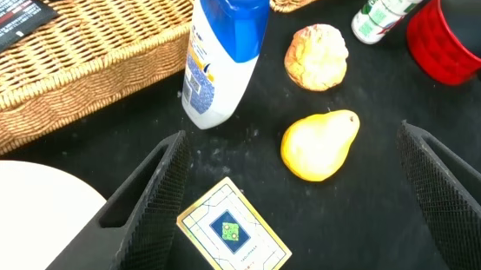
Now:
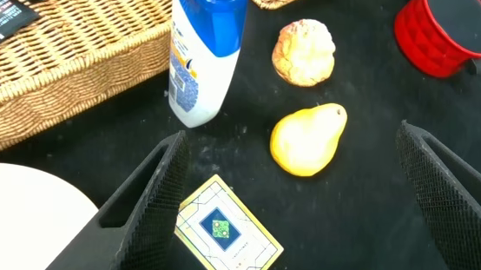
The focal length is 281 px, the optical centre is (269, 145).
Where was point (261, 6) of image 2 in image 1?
[275, 9]
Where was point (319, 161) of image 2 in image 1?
[330, 166]
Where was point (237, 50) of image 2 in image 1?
[256, 56]
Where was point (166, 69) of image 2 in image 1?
[180, 69]
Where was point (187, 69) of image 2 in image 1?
[205, 73]
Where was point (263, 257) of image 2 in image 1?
[271, 261]
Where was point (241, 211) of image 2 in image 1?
[251, 214]
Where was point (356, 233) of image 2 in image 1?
[363, 240]
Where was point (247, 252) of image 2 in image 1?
[256, 255]
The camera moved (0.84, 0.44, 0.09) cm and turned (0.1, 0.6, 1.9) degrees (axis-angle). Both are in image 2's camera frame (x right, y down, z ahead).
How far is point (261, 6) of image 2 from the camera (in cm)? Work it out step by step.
Same point in image 1: (275, 9)
Lens distortion: small
Corrected for the turn = (275, 9) rotated by (-0.1, -0.6, -1.9) degrees = (268, 10)
Parallax in x = 268 - 261 = 7 px, too small to triangulate
Depth by eye ~ 37.3 cm
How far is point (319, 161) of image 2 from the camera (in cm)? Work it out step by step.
Same point in image 1: (330, 166)
Lens distortion: small
Corrected for the turn = (330, 166) rotated by (-0.1, -0.6, -1.9) degrees = (328, 164)
Parallax in x = 328 - 319 = 9 px, too small to triangulate
Depth by eye ~ 28.1 cm
